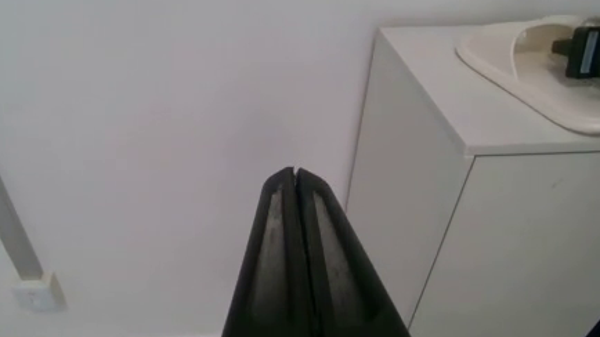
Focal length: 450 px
- distance between the cabinet at (509, 267) and pixel (188, 140) (m): 0.46
- distance between pixel (266, 140) and pixel (585, 55) (m): 0.42
- distance between pixel (521, 2) and pixel (440, 73) (m): 0.23
- distance between pixel (584, 69) and pixel (75, 336) (m): 1.03
